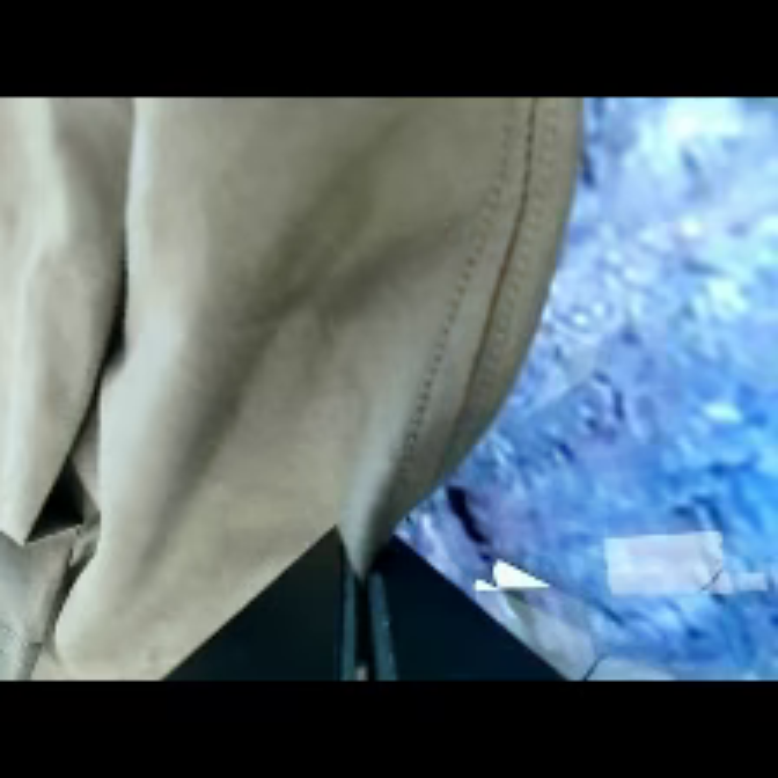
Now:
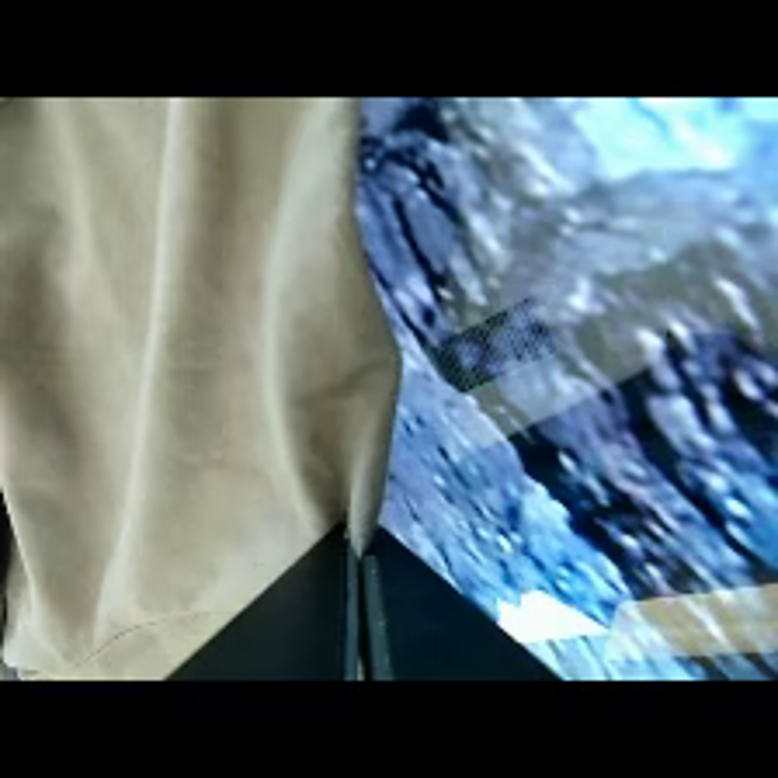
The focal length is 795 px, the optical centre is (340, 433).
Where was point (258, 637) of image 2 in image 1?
on the gripper
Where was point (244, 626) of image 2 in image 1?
on the gripper
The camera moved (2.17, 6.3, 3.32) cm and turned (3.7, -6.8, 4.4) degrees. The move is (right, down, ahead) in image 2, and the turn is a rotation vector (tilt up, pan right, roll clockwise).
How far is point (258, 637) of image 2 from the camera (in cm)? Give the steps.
Match in image 1: it moves with the camera, so can't triangulate
Depth by eye ≈ 11.2 cm
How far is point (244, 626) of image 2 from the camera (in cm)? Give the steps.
Match in image 1: it moves with the camera, so can't triangulate
Depth by eye ≈ 11.6 cm
